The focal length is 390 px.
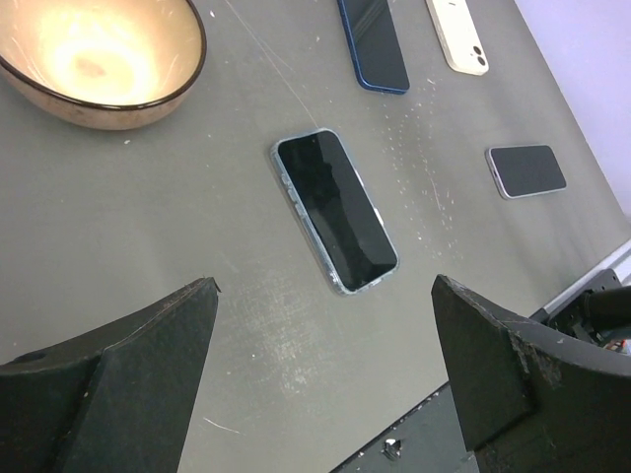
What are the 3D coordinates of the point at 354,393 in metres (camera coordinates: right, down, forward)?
(0.028, 0.128, 0.313)

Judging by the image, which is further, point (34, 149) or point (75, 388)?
point (34, 149)

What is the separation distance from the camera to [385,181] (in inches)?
15.62

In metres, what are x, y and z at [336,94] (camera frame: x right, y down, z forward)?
(0.017, -0.149, 0.401)

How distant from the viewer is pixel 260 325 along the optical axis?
0.293 m

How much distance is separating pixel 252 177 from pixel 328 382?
0.587 ft

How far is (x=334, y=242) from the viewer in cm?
33.5

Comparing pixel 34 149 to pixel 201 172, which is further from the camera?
pixel 201 172

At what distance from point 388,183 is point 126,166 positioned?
0.244 metres

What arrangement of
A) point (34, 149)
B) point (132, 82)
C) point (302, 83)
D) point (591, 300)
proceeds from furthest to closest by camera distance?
point (591, 300), point (302, 83), point (132, 82), point (34, 149)

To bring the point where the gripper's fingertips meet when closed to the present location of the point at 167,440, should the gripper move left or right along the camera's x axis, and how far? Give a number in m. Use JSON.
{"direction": "left", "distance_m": 0.042}

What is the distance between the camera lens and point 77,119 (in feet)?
0.765

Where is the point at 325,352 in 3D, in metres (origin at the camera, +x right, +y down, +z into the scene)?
(0.004, 0.093, 0.312)

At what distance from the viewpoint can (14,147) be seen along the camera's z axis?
0.819 feet

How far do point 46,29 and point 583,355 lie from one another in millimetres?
339

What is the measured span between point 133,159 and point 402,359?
0.277 m

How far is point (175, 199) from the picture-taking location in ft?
0.950

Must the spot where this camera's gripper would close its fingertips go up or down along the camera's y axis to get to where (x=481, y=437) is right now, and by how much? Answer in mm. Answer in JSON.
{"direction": "down", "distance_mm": 35}

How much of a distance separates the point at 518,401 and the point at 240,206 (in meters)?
0.262

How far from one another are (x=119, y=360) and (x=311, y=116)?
330 mm

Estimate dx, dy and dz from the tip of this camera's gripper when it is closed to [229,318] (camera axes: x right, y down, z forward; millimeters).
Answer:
(-68, 41, 134)

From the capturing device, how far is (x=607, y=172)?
672 mm

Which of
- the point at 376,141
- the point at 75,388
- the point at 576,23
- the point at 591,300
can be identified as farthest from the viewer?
the point at 576,23

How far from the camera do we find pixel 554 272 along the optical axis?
0.494 meters

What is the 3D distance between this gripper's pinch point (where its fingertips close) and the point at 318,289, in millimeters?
178

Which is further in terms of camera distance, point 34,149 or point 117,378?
point 34,149

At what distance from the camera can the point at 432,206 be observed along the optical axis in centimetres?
42.0
